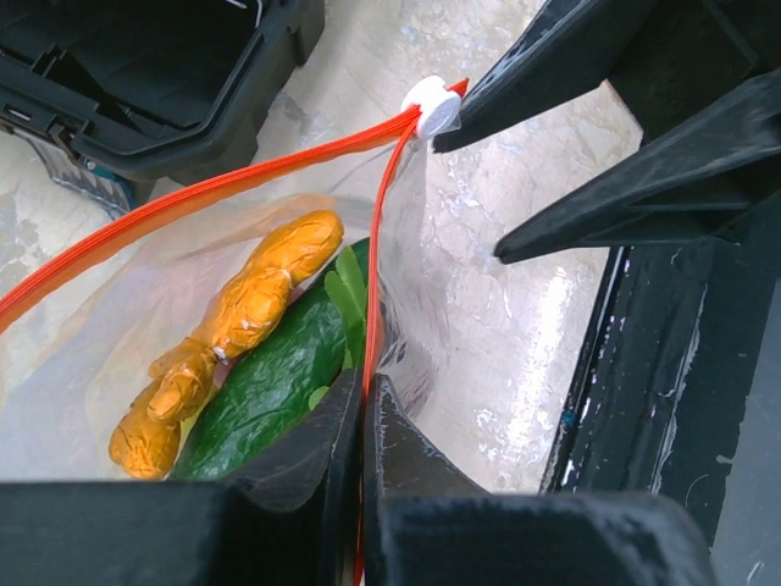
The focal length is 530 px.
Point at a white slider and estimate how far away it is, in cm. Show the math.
Location: (432, 105)
Edge pixels: (416, 84), (450, 131)
Span in the image = √((450 − 416)² + (131 − 84)²) = 58 px
Actual span ≈ 1.7 cm
Distance from the camera = focal length × actual span / span in the image = 530 × 1.7 / 58 = 15.5 cm
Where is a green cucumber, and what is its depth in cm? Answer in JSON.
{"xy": [272, 381], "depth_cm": 19.3}
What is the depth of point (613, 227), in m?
0.17
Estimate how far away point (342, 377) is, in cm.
13.4
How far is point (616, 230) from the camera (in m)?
0.17
